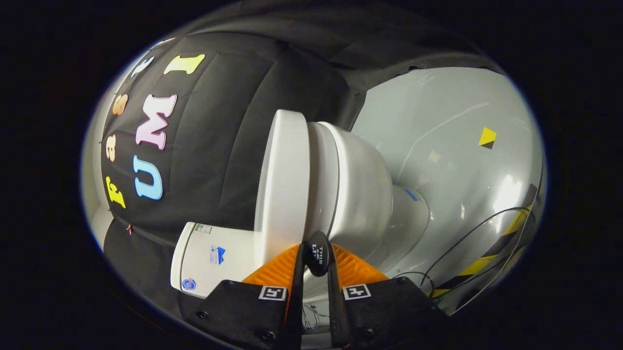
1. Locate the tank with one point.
(214,257)
